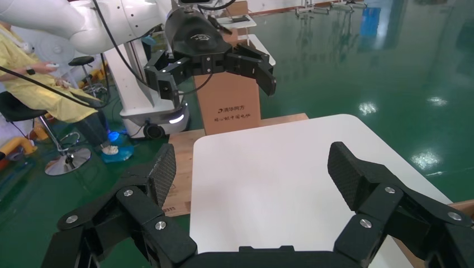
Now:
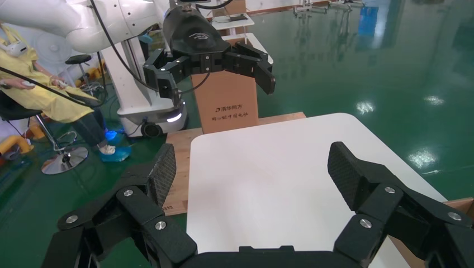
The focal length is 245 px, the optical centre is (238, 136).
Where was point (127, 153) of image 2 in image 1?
[130, 153]
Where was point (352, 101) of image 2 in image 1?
[354, 103]
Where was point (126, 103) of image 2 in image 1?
[129, 104]
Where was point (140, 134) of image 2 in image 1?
[143, 135]
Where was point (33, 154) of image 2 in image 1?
[36, 155]
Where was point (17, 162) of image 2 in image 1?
[21, 163]
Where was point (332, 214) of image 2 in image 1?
[333, 215]
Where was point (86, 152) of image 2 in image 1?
[89, 153]
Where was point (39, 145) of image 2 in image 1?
[42, 146]
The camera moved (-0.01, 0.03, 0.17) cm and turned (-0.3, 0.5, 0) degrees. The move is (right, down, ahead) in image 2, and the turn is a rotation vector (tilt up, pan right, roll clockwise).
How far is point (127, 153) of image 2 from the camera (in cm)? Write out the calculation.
Same point in image 1: (130, 153)
Lens distortion: small
With the camera's turn undone = (130, 153) rotated by (0.3, -0.5, 0) degrees = (127, 152)
Parallax in y = 152 - 153 = -1 px, too small to triangulate
Depth by eye ~ 209.8 cm
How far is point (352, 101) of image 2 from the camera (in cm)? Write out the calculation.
Same point in image 1: (354, 103)
Lens distortion: small
With the camera's turn undone = (354, 103) rotated by (0.3, -0.5, 0) degrees = (351, 102)
Parallax in x = 351 - 352 = -1 px, too small to triangulate
Depth by eye ~ 218.4 cm
